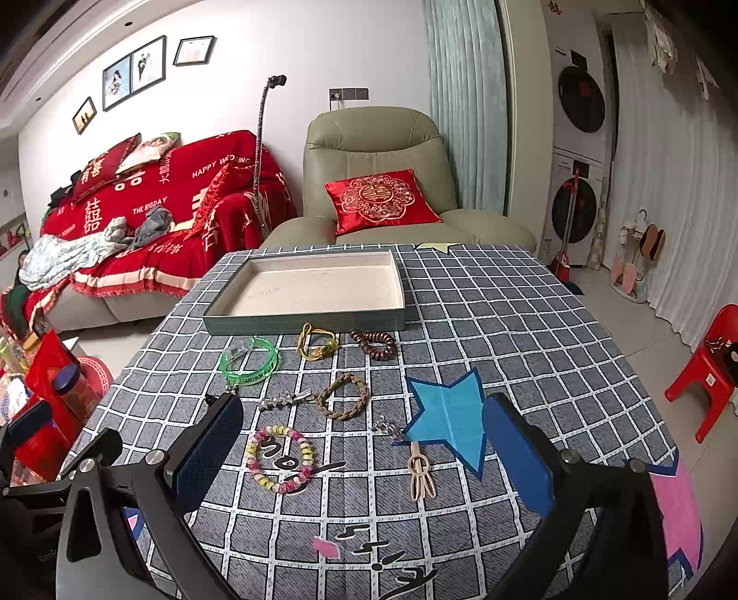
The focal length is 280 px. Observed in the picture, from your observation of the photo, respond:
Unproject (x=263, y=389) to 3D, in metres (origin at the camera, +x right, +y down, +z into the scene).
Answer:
(-0.111, 0.084, 0.301)

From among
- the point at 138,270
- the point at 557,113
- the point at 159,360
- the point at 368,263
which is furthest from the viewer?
the point at 557,113

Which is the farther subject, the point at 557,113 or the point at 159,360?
the point at 557,113

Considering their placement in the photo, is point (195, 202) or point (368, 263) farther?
point (195, 202)

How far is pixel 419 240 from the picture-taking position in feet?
2.97

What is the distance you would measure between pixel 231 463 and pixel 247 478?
0.081 ft

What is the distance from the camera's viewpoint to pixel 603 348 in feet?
1.01

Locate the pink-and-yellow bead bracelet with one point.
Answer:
(279, 457)

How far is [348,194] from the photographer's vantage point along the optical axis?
3.687 feet

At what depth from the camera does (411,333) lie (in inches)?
14.70

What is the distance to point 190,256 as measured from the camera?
1.04 metres

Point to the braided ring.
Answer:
[342,397]

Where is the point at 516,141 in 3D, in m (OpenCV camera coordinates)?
(0.724, -0.812, 0.996)

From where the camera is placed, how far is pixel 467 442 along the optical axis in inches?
9.19

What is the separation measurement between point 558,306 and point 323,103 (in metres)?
1.83

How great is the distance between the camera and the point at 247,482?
0.678ft

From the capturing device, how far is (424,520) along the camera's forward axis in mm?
176

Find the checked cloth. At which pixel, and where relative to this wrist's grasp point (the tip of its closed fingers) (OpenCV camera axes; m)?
(508, 323), offset (0.213, -0.024, 0.247)

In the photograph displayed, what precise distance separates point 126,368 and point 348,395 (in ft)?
1.14

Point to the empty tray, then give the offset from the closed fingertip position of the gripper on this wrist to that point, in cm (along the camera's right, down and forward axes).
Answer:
(305,319), offset (-7.4, -3.2, 23.6)

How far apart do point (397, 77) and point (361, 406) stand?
203.2 centimetres
